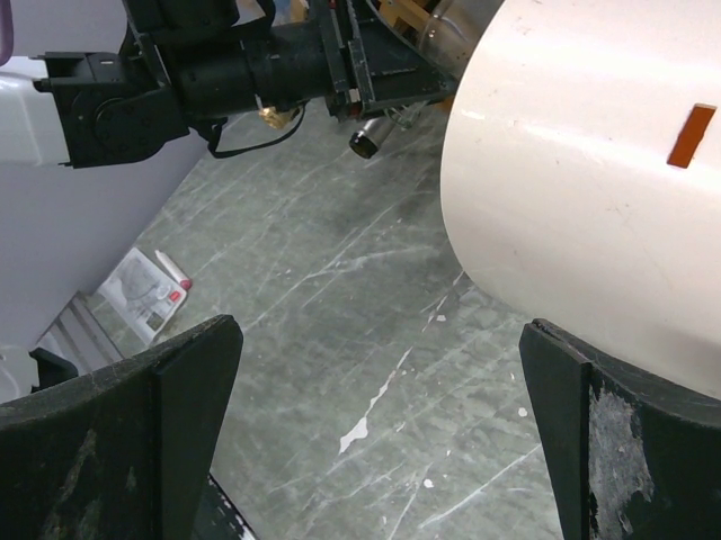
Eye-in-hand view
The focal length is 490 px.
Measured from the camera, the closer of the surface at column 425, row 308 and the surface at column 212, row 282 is the surface at column 425, row 308.
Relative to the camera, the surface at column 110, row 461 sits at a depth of nine centimetres.
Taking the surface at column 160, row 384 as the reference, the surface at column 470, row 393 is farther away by thirty centimetres.
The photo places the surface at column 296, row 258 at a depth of fifty-eight centimetres.
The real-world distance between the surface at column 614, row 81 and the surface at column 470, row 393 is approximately twenty-nine centimetres.
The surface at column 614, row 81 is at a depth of eighteen centimetres.
